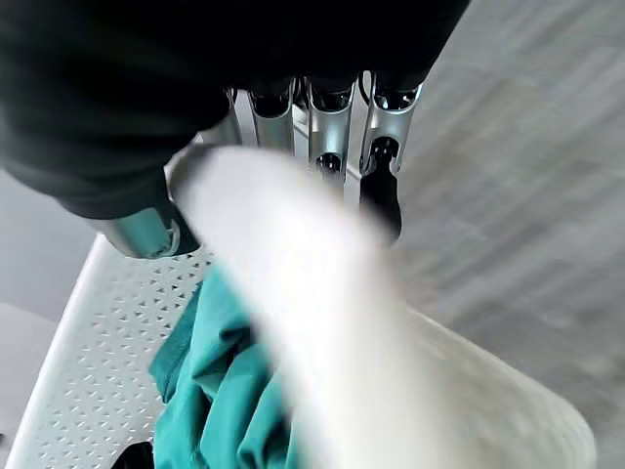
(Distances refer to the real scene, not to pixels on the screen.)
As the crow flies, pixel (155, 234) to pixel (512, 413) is 13.9 cm.
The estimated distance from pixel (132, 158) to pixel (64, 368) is 20.0 cm.
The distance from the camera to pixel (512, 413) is 11.4 cm.
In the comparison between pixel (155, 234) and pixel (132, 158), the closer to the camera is pixel (132, 158).
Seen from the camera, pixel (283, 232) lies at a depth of 6.7 cm.
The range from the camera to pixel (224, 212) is 7.7 cm.
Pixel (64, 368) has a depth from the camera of 19.4 cm.
